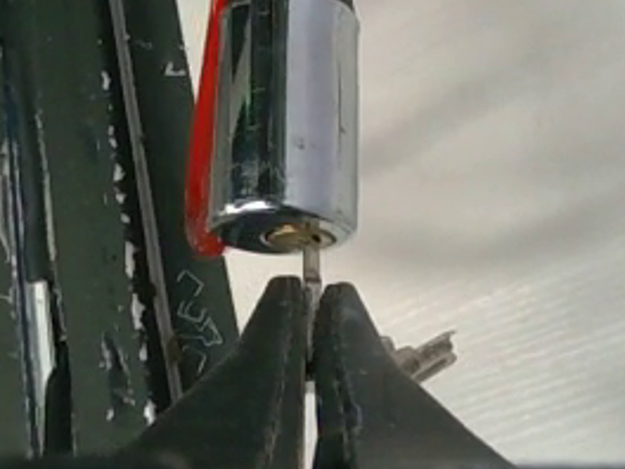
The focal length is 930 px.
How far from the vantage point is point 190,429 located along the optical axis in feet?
0.29

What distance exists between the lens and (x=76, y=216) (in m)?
0.41

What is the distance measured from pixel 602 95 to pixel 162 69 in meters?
0.21

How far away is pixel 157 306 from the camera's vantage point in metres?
0.39

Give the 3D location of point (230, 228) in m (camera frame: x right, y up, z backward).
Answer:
(-0.012, 0.001, -0.141)

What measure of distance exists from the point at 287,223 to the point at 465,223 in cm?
19.1

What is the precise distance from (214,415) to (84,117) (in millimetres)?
359

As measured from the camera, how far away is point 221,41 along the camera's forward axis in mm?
153

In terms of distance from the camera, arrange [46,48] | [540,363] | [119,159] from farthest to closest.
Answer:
1. [46,48]
2. [119,159]
3. [540,363]

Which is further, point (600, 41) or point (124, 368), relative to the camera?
point (124, 368)

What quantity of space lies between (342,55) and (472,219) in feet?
0.58

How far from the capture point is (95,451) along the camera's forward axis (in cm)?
37.3

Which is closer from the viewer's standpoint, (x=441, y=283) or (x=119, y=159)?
(x=441, y=283)

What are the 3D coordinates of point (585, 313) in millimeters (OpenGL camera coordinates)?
(86, -25, -291)

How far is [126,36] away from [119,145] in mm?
62

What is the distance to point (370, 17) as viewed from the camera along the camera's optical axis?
0.36 m

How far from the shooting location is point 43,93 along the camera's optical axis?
0.45 metres

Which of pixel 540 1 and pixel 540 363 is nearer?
pixel 540 363

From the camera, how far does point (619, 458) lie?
27.5cm

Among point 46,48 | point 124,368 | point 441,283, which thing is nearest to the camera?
point 441,283

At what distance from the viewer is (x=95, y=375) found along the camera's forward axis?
384 millimetres

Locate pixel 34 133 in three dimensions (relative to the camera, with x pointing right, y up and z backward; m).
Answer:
(-0.133, 0.049, -0.443)

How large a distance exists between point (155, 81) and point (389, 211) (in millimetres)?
149
